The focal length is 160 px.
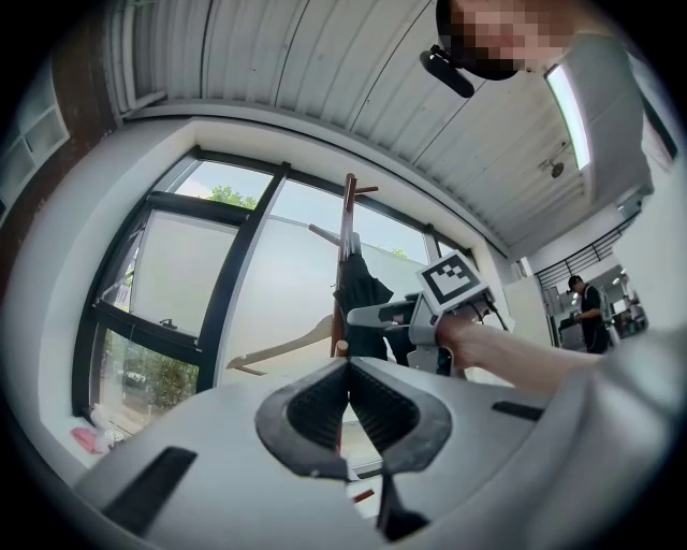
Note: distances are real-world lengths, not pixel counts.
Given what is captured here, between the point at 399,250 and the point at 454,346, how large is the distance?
1.433 metres

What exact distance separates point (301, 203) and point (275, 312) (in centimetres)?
89.8

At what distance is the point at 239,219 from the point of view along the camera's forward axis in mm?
887

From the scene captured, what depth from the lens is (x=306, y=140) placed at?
3.505ft

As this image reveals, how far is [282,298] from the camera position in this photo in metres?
0.892

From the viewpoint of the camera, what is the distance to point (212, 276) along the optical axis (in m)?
0.790

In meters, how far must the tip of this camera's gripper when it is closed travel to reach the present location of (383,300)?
0.175

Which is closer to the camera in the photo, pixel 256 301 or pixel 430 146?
pixel 256 301

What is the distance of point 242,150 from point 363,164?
1.089m

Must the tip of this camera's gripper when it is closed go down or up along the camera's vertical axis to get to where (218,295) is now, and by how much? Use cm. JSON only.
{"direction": "down", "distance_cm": 5.2}

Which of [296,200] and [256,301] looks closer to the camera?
[256,301]

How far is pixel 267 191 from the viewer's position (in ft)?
3.362

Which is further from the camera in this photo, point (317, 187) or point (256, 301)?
point (317, 187)

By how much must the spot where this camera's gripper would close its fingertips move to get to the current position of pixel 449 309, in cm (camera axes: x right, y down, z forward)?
(10.8, -1.4, 5.1)

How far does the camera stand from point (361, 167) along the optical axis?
1250 mm

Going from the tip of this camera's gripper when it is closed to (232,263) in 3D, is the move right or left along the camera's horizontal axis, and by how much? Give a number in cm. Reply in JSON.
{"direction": "left", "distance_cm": 61.0}

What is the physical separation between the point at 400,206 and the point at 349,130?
0.910 meters

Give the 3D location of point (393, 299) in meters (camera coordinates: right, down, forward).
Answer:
(0.364, 0.188, 1.201)

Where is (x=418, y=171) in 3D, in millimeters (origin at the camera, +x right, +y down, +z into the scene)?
(736, -1052, 1406)

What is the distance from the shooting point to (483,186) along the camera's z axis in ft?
4.737

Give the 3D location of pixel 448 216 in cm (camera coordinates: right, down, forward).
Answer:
(117.6, -66.8, 162.3)

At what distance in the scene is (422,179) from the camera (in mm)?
1384

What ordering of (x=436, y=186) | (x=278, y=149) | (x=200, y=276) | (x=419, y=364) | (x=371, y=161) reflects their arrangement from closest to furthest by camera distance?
(x=419, y=364)
(x=200, y=276)
(x=278, y=149)
(x=371, y=161)
(x=436, y=186)

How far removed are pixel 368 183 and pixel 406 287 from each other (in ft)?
3.317

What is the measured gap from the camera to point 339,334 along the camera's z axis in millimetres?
275

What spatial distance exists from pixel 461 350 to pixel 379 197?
1.638m

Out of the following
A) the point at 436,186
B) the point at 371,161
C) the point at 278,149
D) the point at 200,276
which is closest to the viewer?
the point at 200,276
